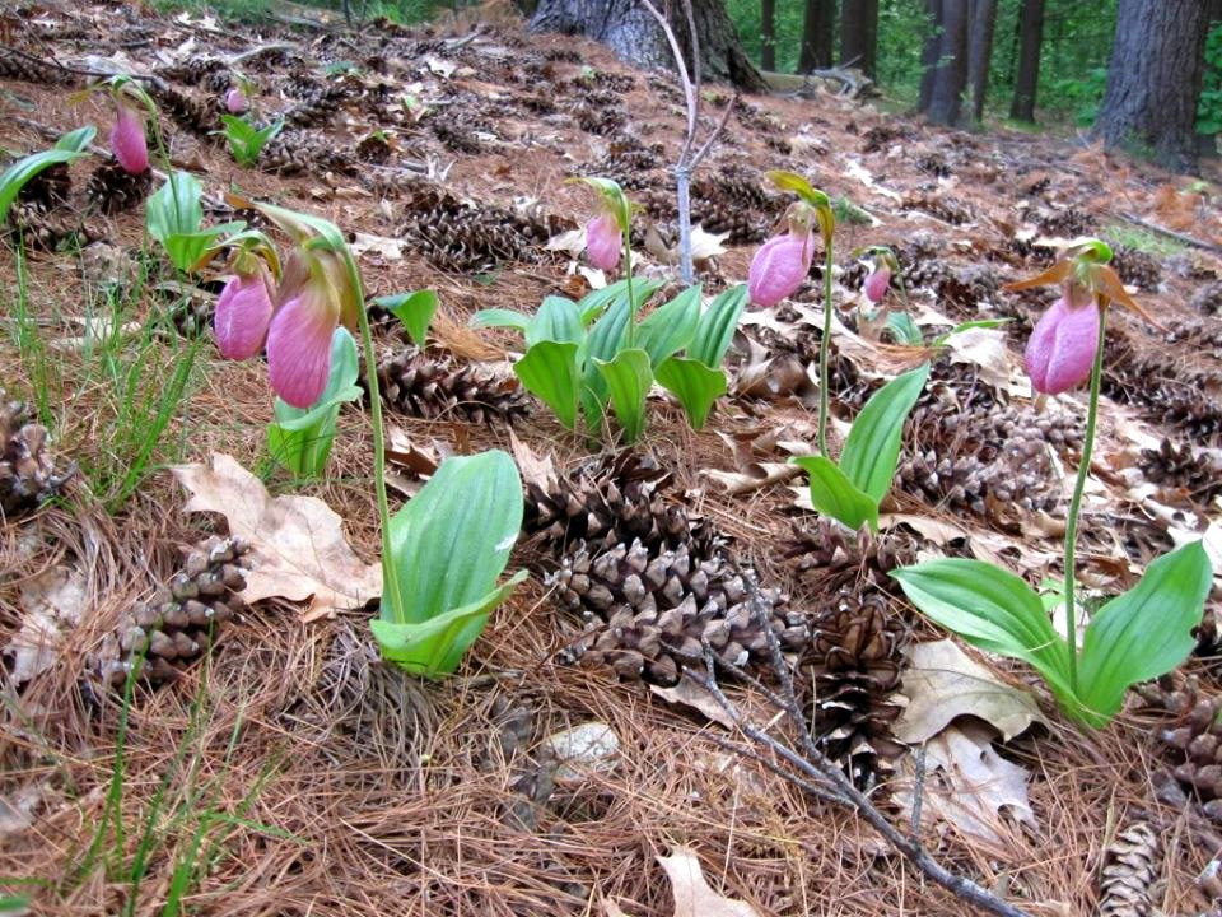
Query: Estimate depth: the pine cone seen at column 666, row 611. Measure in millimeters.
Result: Around 550 millimeters.
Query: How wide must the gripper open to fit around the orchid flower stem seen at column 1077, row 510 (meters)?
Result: Around 0.004 meters.
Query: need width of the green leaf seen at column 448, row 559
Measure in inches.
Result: Around 2.6 inches.
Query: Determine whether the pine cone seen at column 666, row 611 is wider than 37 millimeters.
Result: Yes.
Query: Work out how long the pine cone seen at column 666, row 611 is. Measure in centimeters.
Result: Around 14.0 centimeters.
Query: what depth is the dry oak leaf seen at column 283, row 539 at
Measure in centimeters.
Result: Around 55.3 centimeters.
